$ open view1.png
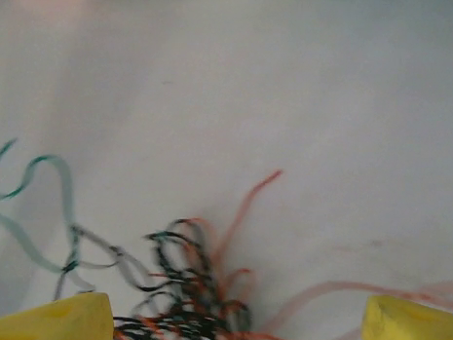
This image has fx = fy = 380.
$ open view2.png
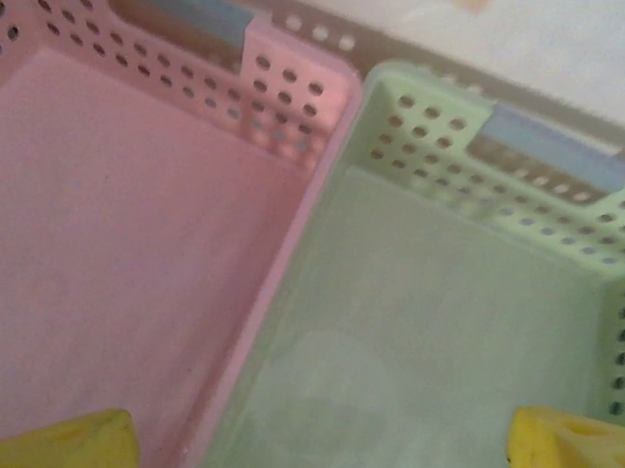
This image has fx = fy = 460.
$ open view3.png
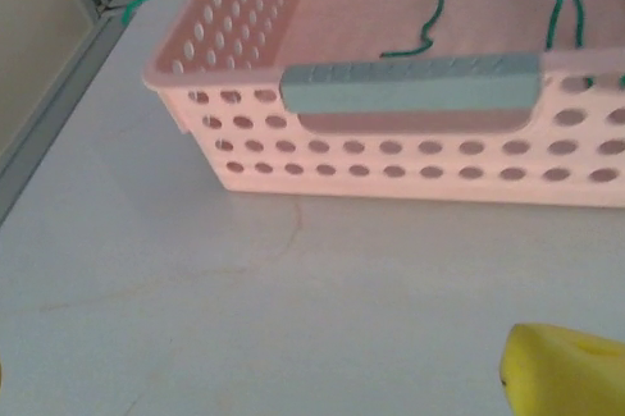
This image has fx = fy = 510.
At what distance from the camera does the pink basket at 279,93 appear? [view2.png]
23.9cm
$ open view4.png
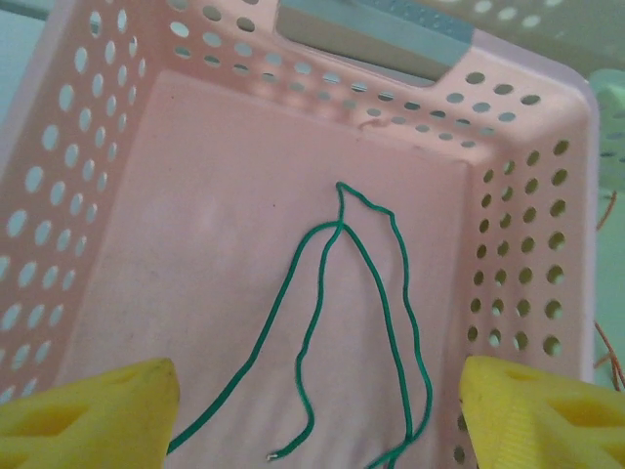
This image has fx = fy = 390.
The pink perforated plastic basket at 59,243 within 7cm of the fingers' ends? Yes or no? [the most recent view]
No
